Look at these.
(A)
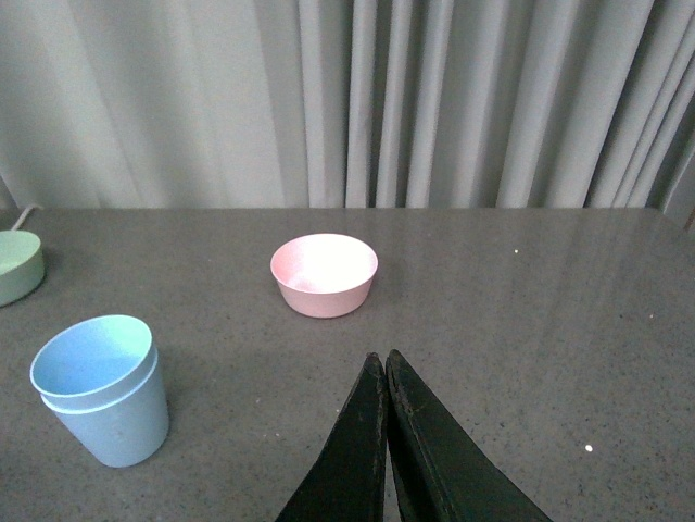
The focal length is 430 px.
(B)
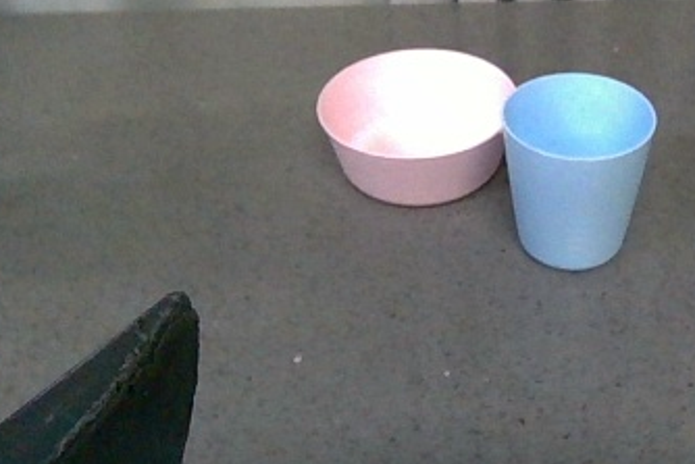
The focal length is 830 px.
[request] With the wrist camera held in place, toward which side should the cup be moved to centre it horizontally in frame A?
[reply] right
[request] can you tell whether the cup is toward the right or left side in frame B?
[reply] right
